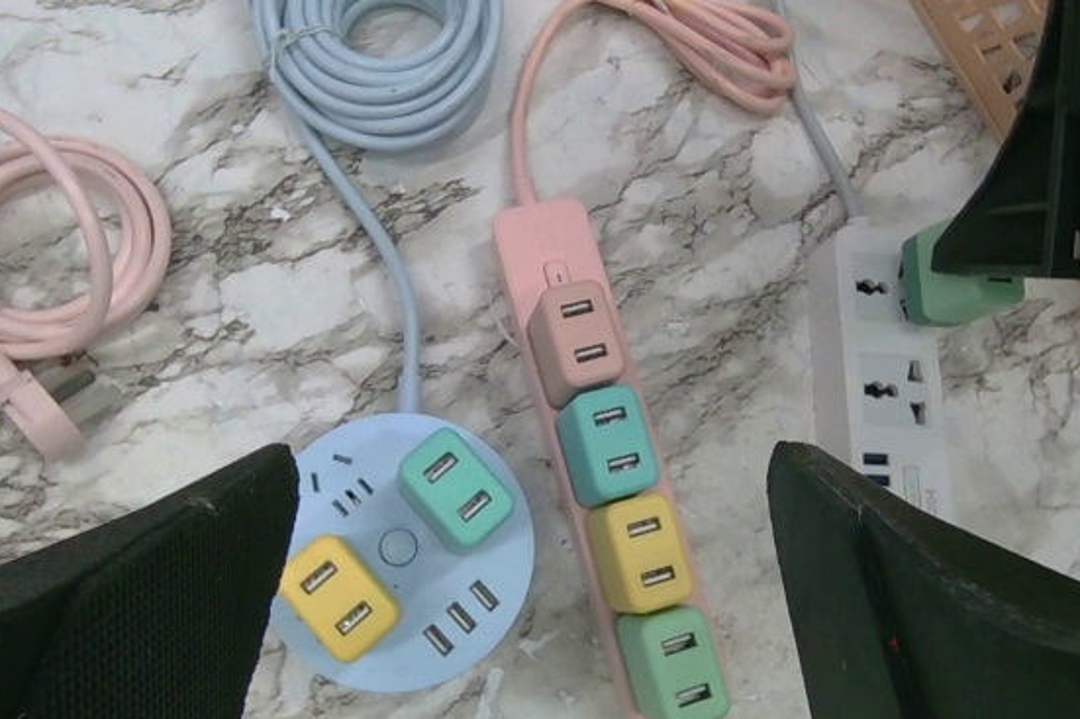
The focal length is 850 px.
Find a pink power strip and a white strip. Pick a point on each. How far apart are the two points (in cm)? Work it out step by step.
Pink power strip: pixel (543, 236), depth ≈ 37.9 cm
White strip: pixel (879, 375), depth ≈ 38.7 cm
Offset in the image plane ≈ 16.5 cm
Depth offset = 38.7 - 37.9 = 0.8 cm
Total distance = sqrt(offset in the image plane^2 + depth offset^2) = sqrt(16.5^2 + 0.8^2) = 16.5 cm
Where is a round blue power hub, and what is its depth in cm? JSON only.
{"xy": [392, 551], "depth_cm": 33.2}
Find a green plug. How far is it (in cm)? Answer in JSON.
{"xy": [955, 281], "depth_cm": 35.1}
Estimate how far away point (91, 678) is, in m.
0.083
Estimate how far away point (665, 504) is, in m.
0.312
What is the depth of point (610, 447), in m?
0.312
